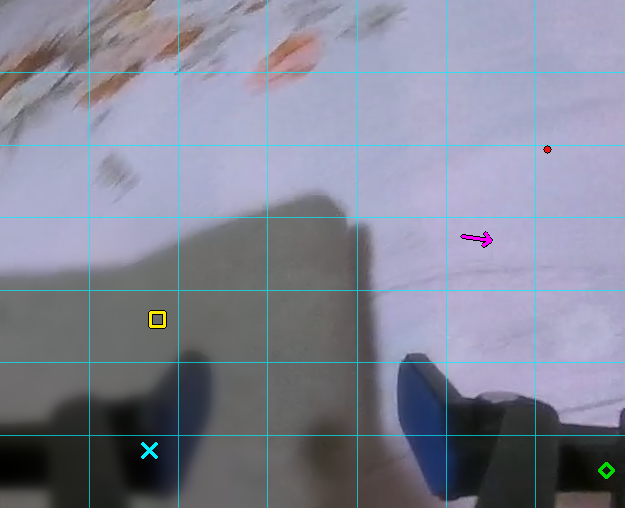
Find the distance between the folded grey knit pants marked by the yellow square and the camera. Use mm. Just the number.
257
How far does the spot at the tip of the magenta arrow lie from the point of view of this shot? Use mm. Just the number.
258
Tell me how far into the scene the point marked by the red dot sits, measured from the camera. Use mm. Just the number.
279
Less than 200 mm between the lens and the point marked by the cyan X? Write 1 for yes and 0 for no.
1
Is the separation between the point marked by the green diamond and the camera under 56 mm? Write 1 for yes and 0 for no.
0
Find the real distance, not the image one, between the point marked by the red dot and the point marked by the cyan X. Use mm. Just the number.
232
